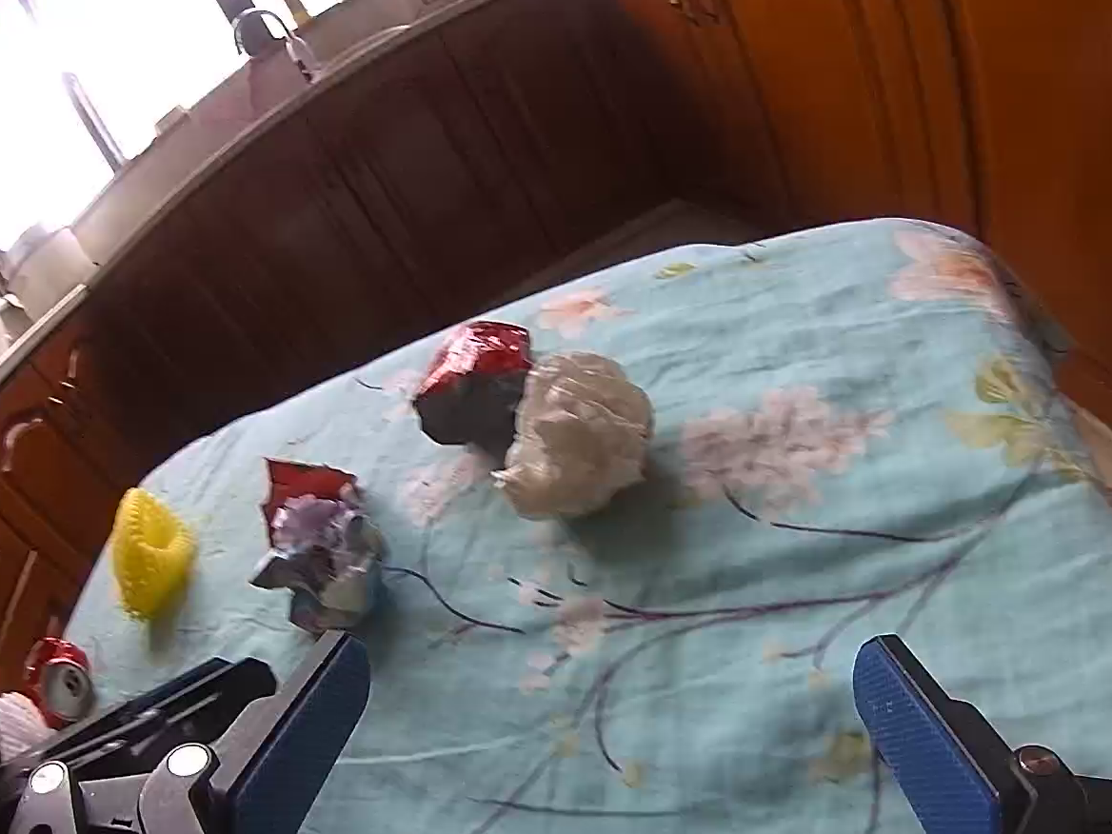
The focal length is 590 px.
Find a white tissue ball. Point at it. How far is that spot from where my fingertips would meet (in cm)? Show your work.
Where the fingertips would meet: pixel (611, 629), depth ≈ 12.9 cm
White tissue ball: pixel (582, 421), depth ≈ 20.9 cm
Ahead = object depth - fingertip depth = 20.9 - 12.9 = 8.0 cm
Right of the fingertips ≈ -1.0 cm
Down from the fingertips ≈ -5.3 cm
Distance = √(ahead² + right² + down²) = √(8.0² + (-1.0)² + (-5.3)²) = 9.6 cm
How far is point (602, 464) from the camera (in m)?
0.214
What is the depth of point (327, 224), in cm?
119.9
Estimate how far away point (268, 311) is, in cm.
126.5
